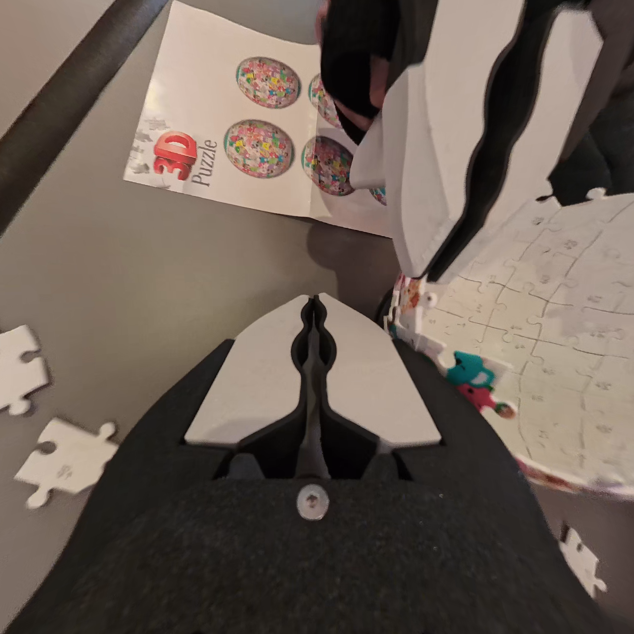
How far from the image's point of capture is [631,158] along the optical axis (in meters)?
0.18

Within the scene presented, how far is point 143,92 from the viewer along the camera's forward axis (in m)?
0.16

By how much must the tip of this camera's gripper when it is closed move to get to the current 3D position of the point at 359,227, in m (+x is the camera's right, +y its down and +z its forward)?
(0.031, -0.053, 0.042)

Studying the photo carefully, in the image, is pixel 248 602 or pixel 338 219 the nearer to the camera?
pixel 248 602

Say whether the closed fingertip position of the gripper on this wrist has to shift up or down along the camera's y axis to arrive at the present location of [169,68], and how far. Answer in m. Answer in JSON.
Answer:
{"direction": "up", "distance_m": 0.150}

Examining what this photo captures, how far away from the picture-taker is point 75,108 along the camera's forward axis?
0.487 ft

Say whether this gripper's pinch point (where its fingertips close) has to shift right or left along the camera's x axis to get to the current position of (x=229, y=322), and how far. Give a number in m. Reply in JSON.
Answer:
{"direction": "left", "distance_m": 0.047}

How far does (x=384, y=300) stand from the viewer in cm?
17.7

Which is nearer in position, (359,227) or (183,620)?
(183,620)

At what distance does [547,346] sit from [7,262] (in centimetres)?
28.9

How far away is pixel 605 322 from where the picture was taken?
0.14 meters

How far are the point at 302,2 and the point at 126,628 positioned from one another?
355 millimetres

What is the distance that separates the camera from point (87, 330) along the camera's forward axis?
12.7 cm

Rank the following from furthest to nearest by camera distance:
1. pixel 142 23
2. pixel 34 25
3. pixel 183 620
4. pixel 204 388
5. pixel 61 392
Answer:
pixel 142 23, pixel 34 25, pixel 61 392, pixel 204 388, pixel 183 620

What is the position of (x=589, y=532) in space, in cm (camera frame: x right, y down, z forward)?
(18.6, 14.7, 18.2)

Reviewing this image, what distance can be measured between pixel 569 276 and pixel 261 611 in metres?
0.20

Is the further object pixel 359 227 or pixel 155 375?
pixel 359 227

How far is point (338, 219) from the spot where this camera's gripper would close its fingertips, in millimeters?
70

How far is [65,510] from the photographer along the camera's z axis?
11.0 cm

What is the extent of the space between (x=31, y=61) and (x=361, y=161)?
195 millimetres

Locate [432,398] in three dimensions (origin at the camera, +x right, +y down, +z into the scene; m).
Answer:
(0.032, 0.023, 0.074)

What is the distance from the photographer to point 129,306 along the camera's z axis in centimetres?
13.4

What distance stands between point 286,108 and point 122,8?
11.6 centimetres

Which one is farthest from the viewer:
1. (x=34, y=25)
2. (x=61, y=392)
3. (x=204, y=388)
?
(x=34, y=25)

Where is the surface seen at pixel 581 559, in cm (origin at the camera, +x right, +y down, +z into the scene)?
(17.2, 15.7, 17.3)

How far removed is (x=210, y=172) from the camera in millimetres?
163

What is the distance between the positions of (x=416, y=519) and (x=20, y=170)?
0.714ft
